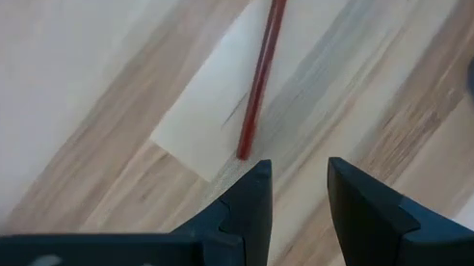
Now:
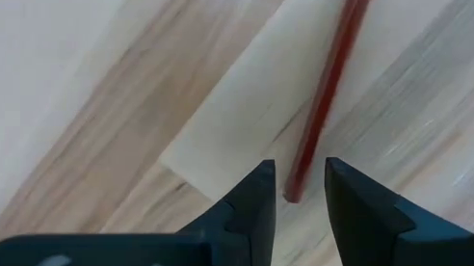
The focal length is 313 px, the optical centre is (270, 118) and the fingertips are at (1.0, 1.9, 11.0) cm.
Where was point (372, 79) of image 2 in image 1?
[287, 77]
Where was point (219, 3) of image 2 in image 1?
[189, 31]
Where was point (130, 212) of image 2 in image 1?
[127, 180]
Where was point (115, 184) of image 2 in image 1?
[117, 159]
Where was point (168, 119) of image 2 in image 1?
[154, 110]
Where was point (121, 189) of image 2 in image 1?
[122, 161]
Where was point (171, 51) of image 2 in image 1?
[158, 63]
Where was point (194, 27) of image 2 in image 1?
[173, 47]
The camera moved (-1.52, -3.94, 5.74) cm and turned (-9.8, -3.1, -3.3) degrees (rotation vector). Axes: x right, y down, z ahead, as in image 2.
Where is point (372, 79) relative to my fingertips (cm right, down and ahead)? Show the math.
Match in image 1: (287, 77)
Lens distortion: small
Without the rotation = (287, 77) rotated by (9.8, 3.1, 3.3) degrees = (309, 22)
Shift in x = 309 − 372 = -63 px
Pixels from centre = 309 − 270 = 39 px
Depth = (focal length × move right − pixels from centre × move ahead) / shift = (313 × (-1.52) − 39 × 5.74) / (-63) = (-475.76 − 223.86) / (-63) = -699.62 / (-63) = 11.1 cm
Right of the camera = (x − centre x) × depth / focal length = (372 − 270) × 11.1 / 313 = 3.6 cm
Down from the camera = (y − centre y) × depth / focal length = (79 − 118) × 11.1 / 313 = -1.4 cm
Offset = (right, down, depth) − fingertips = (3.6, -1.4, 11.1) − (1.0, 1.9, 11.0) = (2.6, -3.3, 0.1) cm
Would the fingertips close on that exact spot? no
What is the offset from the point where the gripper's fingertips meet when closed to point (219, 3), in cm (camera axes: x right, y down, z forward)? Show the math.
Match in image 1: (189, 31)
Lens distortion: small
Without the rotation = (189, 31) rotated by (9.8, 3.1, 3.3) degrees = (209, -33)
Shift in y = -33 − 3 = -36 px
Pixels from centre = -33 − 118 = -151 px
Depth = (focal length × move down − pixels from centre × move ahead) / shift = (313 × (-3.94) − (-151) × 5.74) / (-36) = (-1233.22 − (-866.74)) / (-36) = -366.48 / (-36) = 10.2 cm
Right of the camera = (x − centre x) × depth / focal length = (219 − 270) × 10.2 / 313 = -1.7 cm
Down from the camera = (y − centre y) × depth / focal length = (3 − 118) × 10.2 / 313 = -3.7 cm
Offset = (right, down, depth) − fingertips = (-1.7, -3.7, 10.2) − (1.0, 1.9, 11.0) = (-2.7, -5.6, -0.8) cm
Would the fingertips close on that exact spot? no
